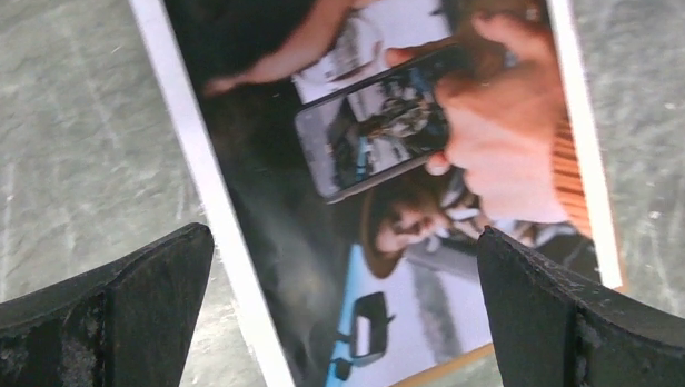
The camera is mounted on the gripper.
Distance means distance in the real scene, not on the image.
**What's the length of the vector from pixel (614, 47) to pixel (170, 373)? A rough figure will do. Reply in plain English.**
The distance is about 0.40 m.

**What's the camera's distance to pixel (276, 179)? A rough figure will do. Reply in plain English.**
Around 0.33 m.

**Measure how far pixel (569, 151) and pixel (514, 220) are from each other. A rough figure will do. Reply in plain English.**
~0.07 m

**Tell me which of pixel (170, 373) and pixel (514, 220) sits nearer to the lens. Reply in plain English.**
Closer: pixel (170, 373)

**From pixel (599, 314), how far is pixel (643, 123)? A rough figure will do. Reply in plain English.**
Around 0.39 m, point to point.

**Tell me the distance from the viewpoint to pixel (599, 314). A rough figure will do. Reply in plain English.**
0.08 m.

